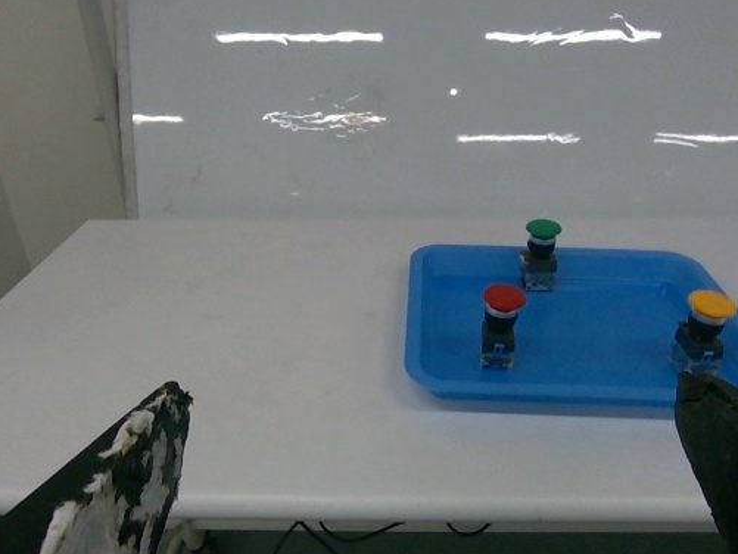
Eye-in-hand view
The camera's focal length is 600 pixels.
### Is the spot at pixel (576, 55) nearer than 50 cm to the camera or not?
no

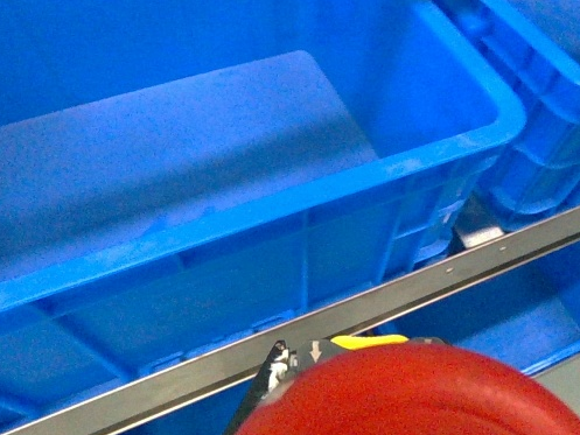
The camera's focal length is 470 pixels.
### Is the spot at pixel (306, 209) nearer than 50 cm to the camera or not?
yes

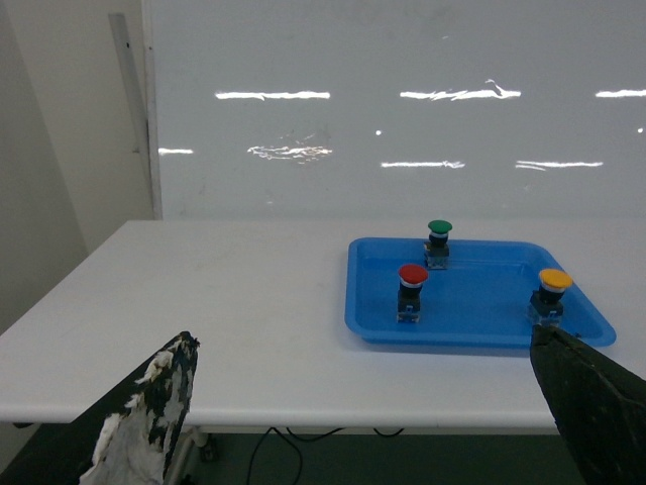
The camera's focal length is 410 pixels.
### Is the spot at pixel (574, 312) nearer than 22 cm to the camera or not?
no

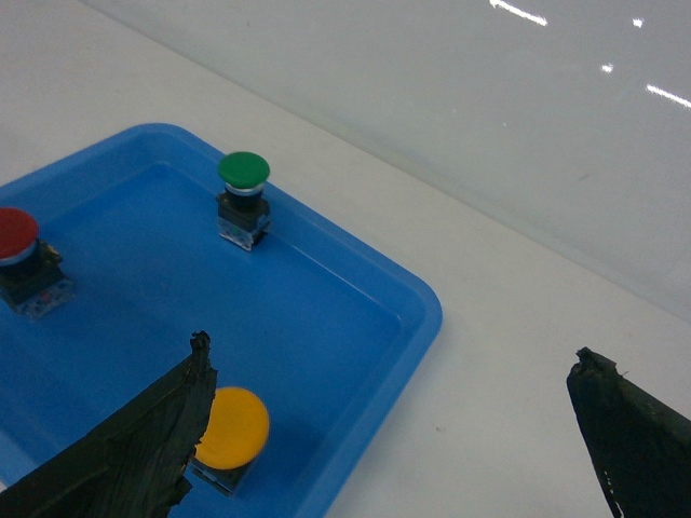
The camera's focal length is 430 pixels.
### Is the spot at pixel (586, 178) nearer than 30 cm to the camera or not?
no

